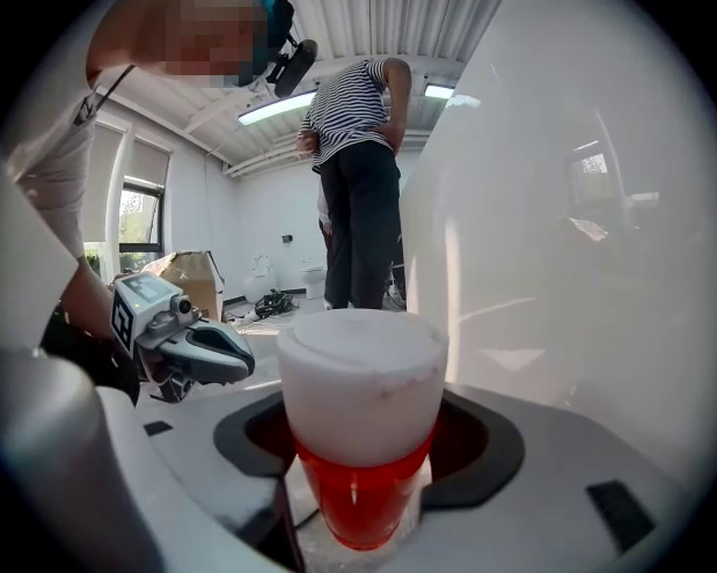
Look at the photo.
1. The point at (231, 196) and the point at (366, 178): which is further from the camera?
the point at (231, 196)
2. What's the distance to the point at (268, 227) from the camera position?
about 3.16 m
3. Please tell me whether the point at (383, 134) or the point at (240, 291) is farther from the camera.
the point at (240, 291)
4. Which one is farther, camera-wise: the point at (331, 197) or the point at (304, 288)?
the point at (304, 288)
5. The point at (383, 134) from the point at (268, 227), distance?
about 3.23 m
